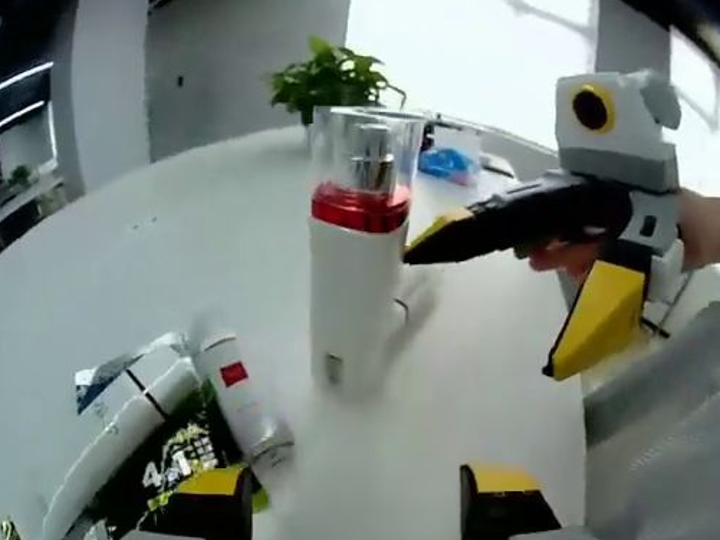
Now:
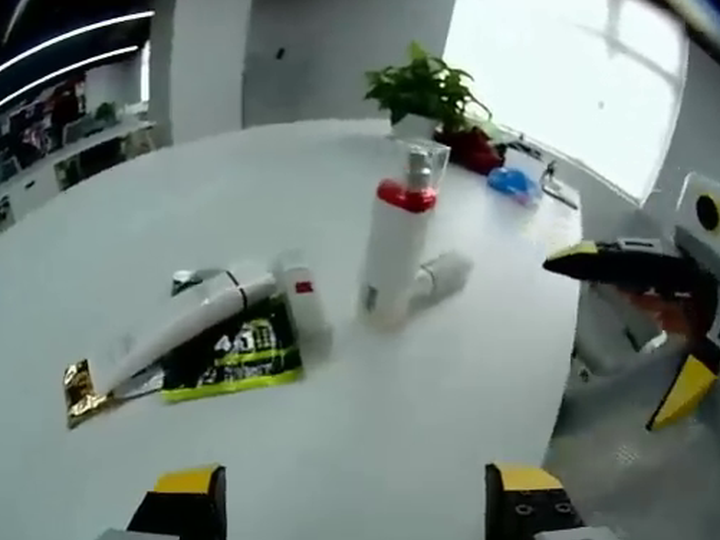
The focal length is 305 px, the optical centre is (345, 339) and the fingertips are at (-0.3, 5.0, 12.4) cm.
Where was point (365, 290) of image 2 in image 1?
[324, 360]
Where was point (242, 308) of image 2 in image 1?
[160, 418]
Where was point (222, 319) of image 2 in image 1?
[140, 441]
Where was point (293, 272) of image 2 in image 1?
[216, 348]
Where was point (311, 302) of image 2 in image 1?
[248, 394]
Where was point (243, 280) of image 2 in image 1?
[150, 380]
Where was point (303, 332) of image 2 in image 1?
[249, 443]
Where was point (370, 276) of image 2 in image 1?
[324, 338]
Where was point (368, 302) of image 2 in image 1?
[331, 376]
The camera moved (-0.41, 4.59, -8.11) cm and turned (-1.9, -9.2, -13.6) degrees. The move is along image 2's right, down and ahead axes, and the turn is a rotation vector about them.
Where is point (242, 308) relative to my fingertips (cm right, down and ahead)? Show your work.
Match in image 1: (160, 418)
Lens distortion: too large to triangulate
Depth ≈ 25.4 cm
Right of the camera ≈ -9.0 cm
Down from the camera ≈ -2.7 cm
Offset = (right, down, depth) - fingertips = (-9.0, -2.7, 25.4) - (-0.3, 5.0, 12.4) = (-8.7, -7.7, 13.0) cm
If I closed now, would that point be between the fingertips? no
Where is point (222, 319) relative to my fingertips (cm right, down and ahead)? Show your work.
Match in image 1: (140, 441)
Lens distortion: too large to triangulate
Depth ≈ 24.7 cm
Right of the camera ≈ -10.7 cm
Down from the camera ≈ -1.7 cm
Offset = (right, down, depth) - fingertips = (-10.7, -1.7, 24.7) - (-0.3, 5.0, 12.4) = (-10.4, -6.7, 12.3) cm
If I closed now, would that point be between the fingertips? no
